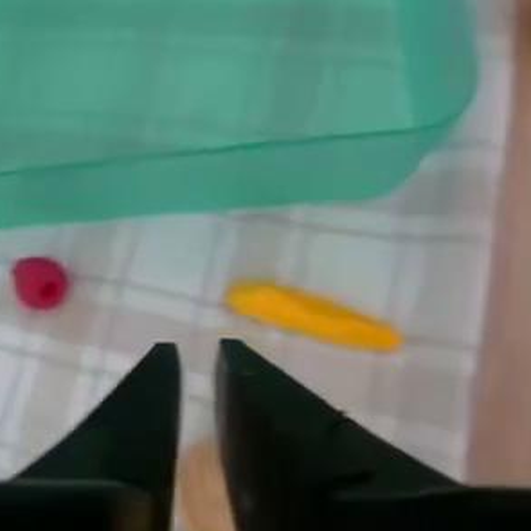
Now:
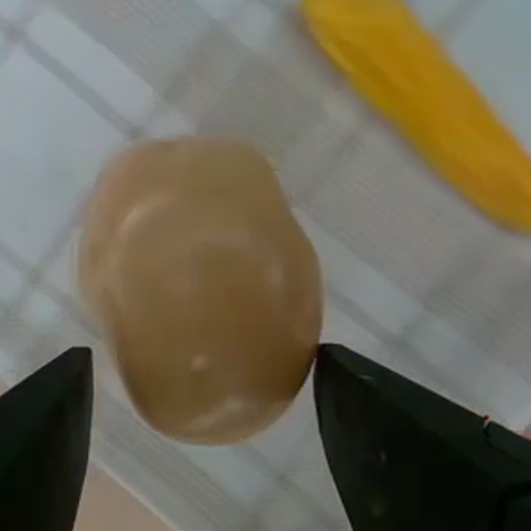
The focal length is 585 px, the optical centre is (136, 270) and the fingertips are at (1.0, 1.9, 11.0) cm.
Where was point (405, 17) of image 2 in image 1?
[273, 288]
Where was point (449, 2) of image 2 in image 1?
[289, 271]
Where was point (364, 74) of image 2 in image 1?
[271, 318]
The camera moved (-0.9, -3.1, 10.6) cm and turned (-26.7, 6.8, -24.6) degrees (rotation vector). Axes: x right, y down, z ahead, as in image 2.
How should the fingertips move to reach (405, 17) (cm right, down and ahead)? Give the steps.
In image 1: (273, 288)
Lens distortion: small
Corrected for the turn = (273, 288) rotated by (26.7, -6.8, 24.6) degrees = (250, 56)
Shift in x = 250 − 405 = -155 px
Pixels from centre = 250 − 136 = 114 px
Depth = (focal length × move right − pixels from centre × move ahead) / shift = (585 × (-0.9) − 114 × 10.6) / (-155) = (-526.5 − 1208.4) / (-155) = -1734.9 / (-155) = 11.2 cm
Right of the camera = (x − centre x) × depth / focal length = (405 − 136) × 11.2 / 585 = 5.2 cm
Down from the camera = (y − centre y) × depth / focal length = (17 − 270) × 11.2 / 585 = -4.8 cm
From the fingertips = (right, down, depth) − fingertips = (5.2, -4.8, 11.2) − (1.0, 1.9, 11.0) = (4.2, -6.7, 0.2) cm
Between the fingers? no
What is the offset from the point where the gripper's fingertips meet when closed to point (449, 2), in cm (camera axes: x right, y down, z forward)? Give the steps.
In image 1: (289, 271)
Lens distortion: small
Corrected for the turn = (289, 271) rotated by (26.7, -6.8, 24.6) degrees = (274, 47)
Shift in x = 274 − 449 = -175 px
Pixels from centre = 274 − 136 = 138 px
Depth = (focal length × move right − pixels from centre × move ahead) / shift = (585 × (-0.9) − 138 × 10.6) / (-175) = (-526.5 − 1462.8) / (-175) = -1989.3 / (-175) = 11.4 cm
Right of the camera = (x − centre x) × depth / focal length = (449 − 136) × 11.4 / 585 = 6.1 cm
Down from the camera = (y − centre y) × depth / focal length = (2 − 270) × 11.4 / 585 = -5.2 cm
From the fingertips = (right, down, depth) − fingertips = (6.1, -5.2, 11.4) − (1.0, 1.9, 11.0) = (5.1, -7.1, 0.4) cm
Between the fingers? no
